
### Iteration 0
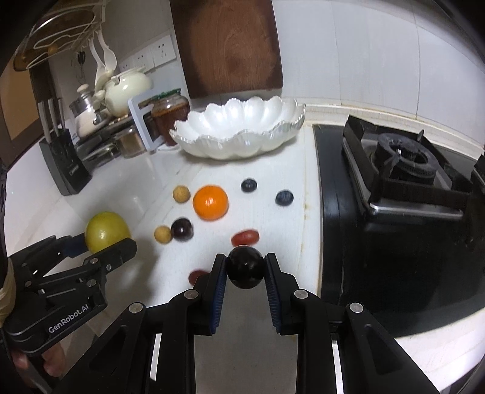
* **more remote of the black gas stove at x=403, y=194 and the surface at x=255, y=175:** The surface at x=255, y=175
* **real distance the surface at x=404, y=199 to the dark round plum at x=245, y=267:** 0.204 m
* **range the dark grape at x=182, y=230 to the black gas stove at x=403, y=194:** 0.264 m
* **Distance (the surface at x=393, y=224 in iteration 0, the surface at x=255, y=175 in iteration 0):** 0.215 m
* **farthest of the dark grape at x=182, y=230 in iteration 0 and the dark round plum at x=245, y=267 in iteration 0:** The dark grape

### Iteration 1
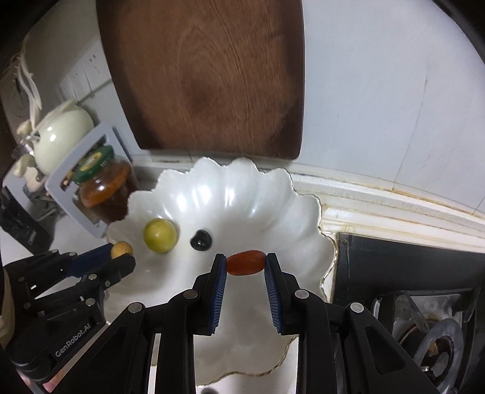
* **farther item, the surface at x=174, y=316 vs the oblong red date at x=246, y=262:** The oblong red date at x=246, y=262

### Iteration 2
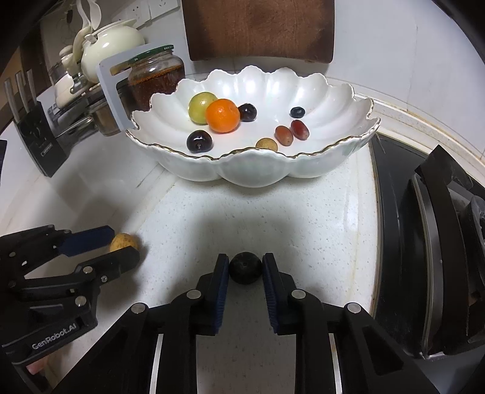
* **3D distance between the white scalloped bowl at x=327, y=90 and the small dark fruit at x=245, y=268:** 0.271 m

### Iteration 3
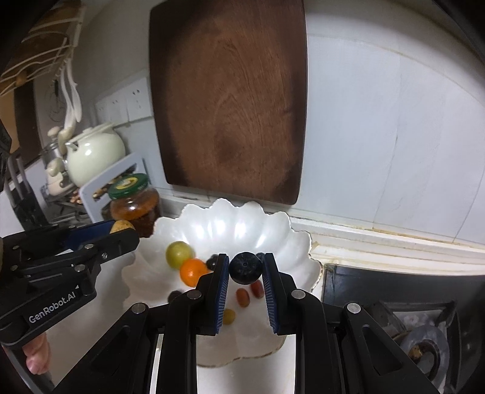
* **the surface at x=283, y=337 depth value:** 0.159 m
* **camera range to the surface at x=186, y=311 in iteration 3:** 0.066 m
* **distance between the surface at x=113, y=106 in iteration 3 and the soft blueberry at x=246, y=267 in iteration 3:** 0.502 m
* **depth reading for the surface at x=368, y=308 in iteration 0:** 0.116 m
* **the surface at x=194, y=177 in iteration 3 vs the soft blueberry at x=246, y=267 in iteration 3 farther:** The surface at x=194, y=177 in iteration 3
